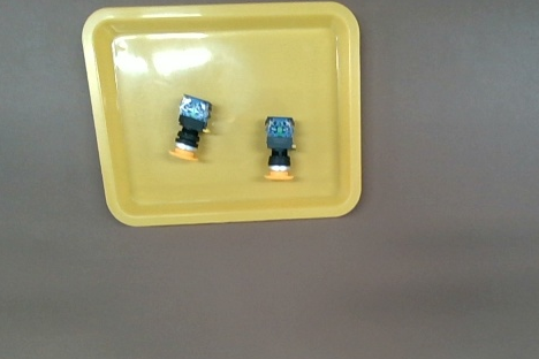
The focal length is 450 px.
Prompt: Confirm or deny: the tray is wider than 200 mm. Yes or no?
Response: Yes

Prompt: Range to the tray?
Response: 570 mm

